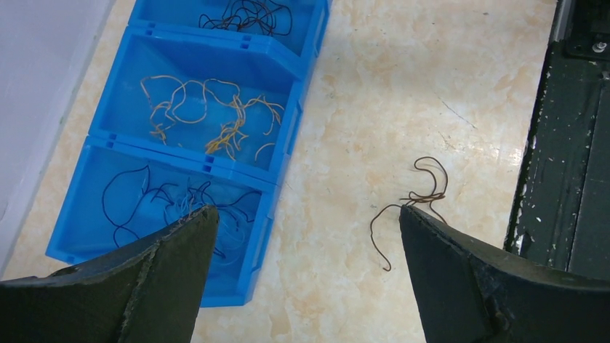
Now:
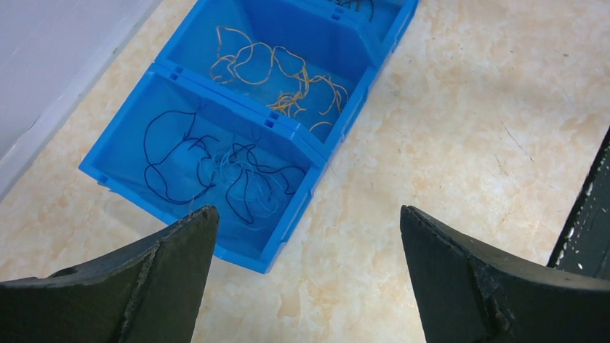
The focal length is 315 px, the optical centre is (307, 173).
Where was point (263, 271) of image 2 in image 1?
[242, 303]
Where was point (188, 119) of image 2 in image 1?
[143, 173]
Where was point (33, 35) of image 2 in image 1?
out of view
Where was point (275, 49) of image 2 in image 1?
[205, 83]
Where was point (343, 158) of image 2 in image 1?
[296, 171]
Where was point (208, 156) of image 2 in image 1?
[170, 203]
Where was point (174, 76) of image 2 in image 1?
[110, 144]
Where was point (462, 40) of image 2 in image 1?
[383, 24]
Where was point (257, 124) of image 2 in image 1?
[196, 171]
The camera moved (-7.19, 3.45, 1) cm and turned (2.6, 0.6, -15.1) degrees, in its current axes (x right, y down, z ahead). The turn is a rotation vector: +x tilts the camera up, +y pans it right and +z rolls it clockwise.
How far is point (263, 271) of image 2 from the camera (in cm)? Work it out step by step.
Match in image 1: (242, 303)
Lens distortion: small
With the camera's turn undone = (242, 303) rotated by (-2.6, -0.6, 15.1) degrees = (203, 298)
Parallax in x = 203 - 263 = -60 px
Pixels from centre = 203 - 307 = -104 px
Depth = (focal length × move right - pixels from centre × move ahead) / parallax = (315 × (-7.19) - (-104) × 1) / (-60) = (-2264.85 - (-104)) / (-60) = -2160.85 / (-60) = 36.0 cm
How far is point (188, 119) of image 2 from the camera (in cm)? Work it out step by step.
Match in image 1: (143, 173)
Lens distortion: small
With the camera's turn undone = (143, 173) rotated by (-2.6, -0.6, 15.1) degrees = (143, 144)
Parallax in x = 143 - 188 = -45 px
Pixels from centre = 143 - 307 = -164 px
Depth = (focal length × move right - pixels from centre × move ahead) / parallax = (315 × (-7.19) - (-164) × 1) / (-45) = (-2264.85 - (-164)) / (-45) = -2100.85 / (-45) = 46.7 cm
